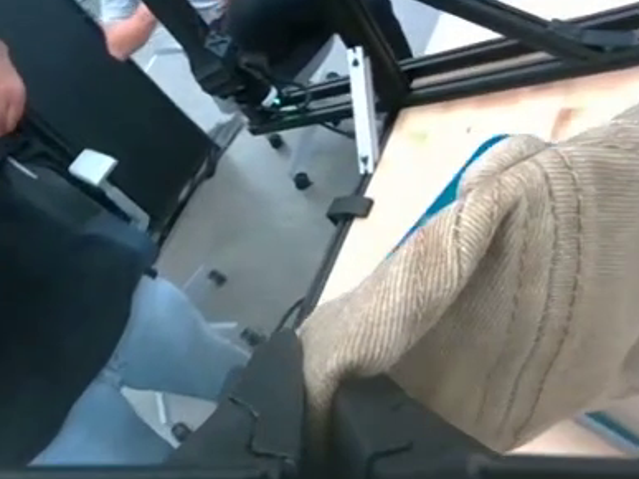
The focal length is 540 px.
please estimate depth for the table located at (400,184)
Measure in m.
About 0.66m

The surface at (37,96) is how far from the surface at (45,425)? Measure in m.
About 1.75m

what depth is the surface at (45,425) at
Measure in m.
About 0.67m

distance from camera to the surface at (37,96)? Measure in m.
About 2.02m

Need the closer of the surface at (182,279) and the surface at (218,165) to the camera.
The surface at (182,279)

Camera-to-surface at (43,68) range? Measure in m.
About 2.05m

